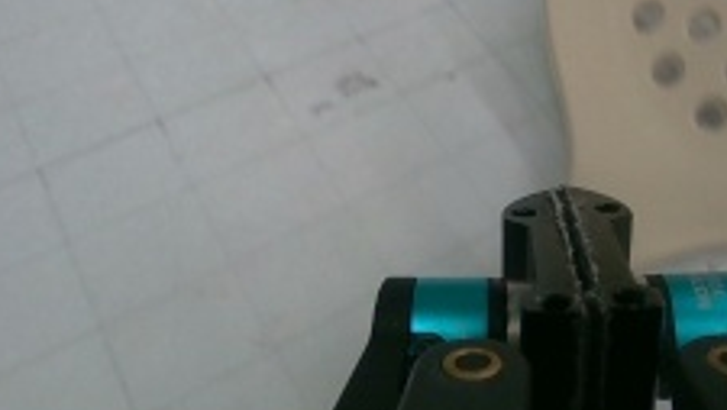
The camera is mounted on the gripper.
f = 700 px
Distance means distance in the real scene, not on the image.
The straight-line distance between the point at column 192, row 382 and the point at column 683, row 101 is 0.106 metres.
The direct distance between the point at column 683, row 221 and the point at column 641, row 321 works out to 0.059 metres.
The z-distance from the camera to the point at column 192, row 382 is 0.123 metres.
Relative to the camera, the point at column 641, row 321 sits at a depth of 0.068 metres.
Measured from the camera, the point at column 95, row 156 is 0.152 metres away.
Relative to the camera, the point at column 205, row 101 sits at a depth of 0.157 metres.
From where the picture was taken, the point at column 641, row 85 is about 0.137 metres away.
